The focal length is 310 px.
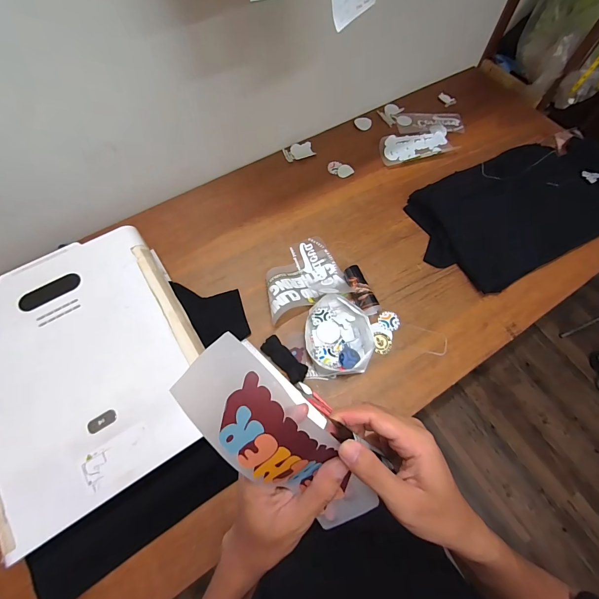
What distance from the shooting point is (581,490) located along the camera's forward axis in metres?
1.365

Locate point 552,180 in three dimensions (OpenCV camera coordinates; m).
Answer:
(0.803, -0.378, 0.997)

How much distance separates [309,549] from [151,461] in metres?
0.307

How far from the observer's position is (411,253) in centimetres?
92.5

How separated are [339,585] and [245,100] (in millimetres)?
1105

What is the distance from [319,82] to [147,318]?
891mm

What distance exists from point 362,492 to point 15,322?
0.719 meters

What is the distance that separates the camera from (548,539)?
1291mm

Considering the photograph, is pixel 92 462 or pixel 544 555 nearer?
pixel 92 462

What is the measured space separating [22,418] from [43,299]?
0.234m

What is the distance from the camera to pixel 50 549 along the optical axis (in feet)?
1.745

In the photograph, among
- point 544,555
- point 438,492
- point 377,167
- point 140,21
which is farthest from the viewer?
point 544,555

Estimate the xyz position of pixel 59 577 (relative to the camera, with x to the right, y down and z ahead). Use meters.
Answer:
(-0.418, 0.484, 0.547)

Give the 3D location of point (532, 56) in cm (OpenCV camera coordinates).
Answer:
(86.5, -89.9, 116.4)

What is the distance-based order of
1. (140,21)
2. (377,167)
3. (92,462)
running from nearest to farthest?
1. (92,462)
2. (140,21)
3. (377,167)

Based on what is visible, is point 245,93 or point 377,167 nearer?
point 245,93

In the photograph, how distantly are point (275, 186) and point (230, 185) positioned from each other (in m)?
0.147

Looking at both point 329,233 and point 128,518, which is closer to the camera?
point 128,518

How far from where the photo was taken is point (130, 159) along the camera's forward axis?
85.0 cm

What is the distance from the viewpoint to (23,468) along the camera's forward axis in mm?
518

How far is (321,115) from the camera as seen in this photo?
42.65 inches

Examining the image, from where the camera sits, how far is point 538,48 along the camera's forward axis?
113.8 cm

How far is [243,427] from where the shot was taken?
0.680ft
